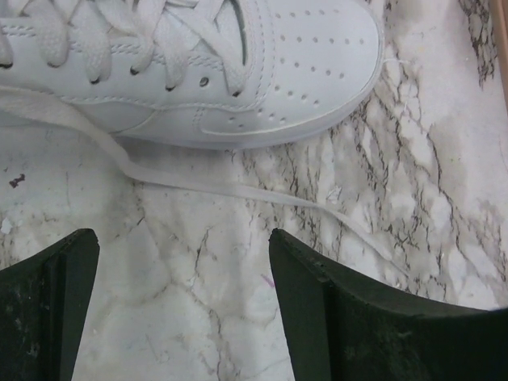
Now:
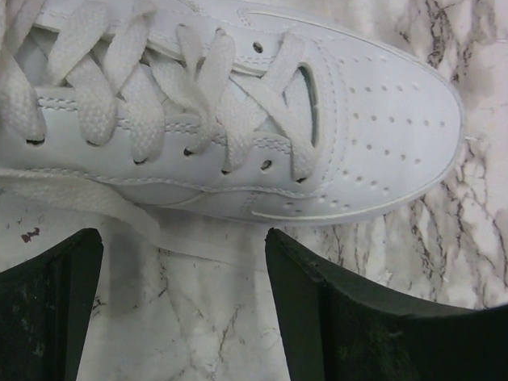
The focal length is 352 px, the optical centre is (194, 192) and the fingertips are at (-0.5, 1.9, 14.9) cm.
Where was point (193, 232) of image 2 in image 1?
[162, 164]
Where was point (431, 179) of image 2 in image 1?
[357, 92]
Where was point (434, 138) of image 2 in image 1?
[355, 55]
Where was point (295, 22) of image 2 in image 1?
out of view
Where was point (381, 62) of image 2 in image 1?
out of view
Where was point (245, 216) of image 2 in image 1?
[200, 137]
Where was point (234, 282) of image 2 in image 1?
[203, 207]
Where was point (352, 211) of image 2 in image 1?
[290, 124]
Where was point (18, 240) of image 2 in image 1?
[6, 187]
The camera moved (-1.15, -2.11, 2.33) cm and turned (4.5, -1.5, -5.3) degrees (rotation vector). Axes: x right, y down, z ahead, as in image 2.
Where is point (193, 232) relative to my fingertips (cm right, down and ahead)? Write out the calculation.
Match in image 1: (162, 164)
Lens distortion: small
With the camera's turn undone = (162, 164) rotated by (-4.5, 1.5, 5.3) degrees = (173, 189)
Parallax in y = 189 - 232 = -43 px
Pixels from centre = 189 - 192 = -3 px
Depth = (focal length * move down - pixels from centre * move ahead) / parallax = (352 * (-2.11) - (-3) * 2.33) / (-43) = (-742.72 - (-6.99)) / (-43) = -735.73 / (-43) = 17.1 cm
Right of the camera = (x - centre x) * depth / focal length = (193 - 194) * 17.1 / 352 = 0.0 cm
Down from the camera = (y - centre y) * depth / focal length = (232 - 192) * 17.1 / 352 = 1.9 cm
Offset = (right, down, depth) - fingertips = (0.0, 1.9, 17.1) - (-0.5, 1.9, 14.9) = (0.5, 0.0, 2.2) cm
Between the fingers? maybe
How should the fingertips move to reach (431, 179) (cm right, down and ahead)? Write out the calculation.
Match in image 1: (357, 92)
Lens distortion: small
With the camera's turn undone = (357, 92) rotated by (-4.5, 1.5, 5.3) degrees = (373, 136)
Parallax in x = 373 - 431 = -58 px
Pixels from centre = 373 - 194 = 179 px
Depth = (focal length * move right - pixels from centre * move ahead) / parallax = (352 * (-1.15) - 179 * 2.33) / (-58) = (-404.8 - 417.07) / (-58) = -821.87 / (-58) = 14.2 cm
Right of the camera = (x - centre x) * depth / focal length = (431 - 194) * 14.2 / 352 = 9.6 cm
Down from the camera = (y - centre y) * depth / focal length = (179 - 192) * 14.2 / 352 = -0.5 cm
Offset = (right, down, depth) - fingertips = (9.6, -0.5, 14.2) - (-0.5, 1.9, 14.9) = (10.1, -2.4, -0.7) cm
Between the fingers? no
